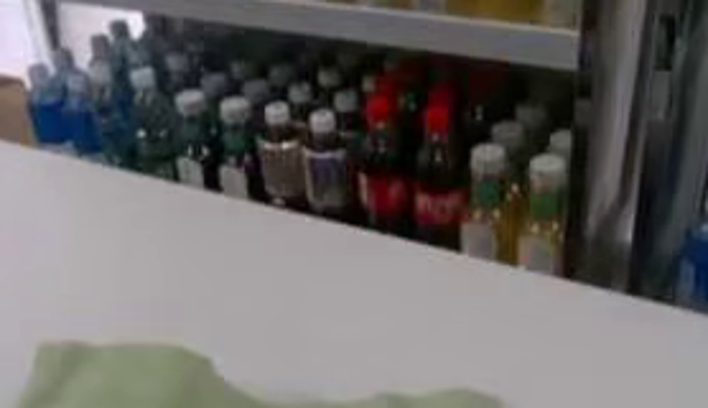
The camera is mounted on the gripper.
Point 143,49 vs point 276,161, which is nearer the lens? Point 276,161, it seems.
How much distance separates the camera from point 477,228? I'd estimate 0.984 metres.
What's the z-distance of point 350,205 from the camera? Close to 1.063 metres.
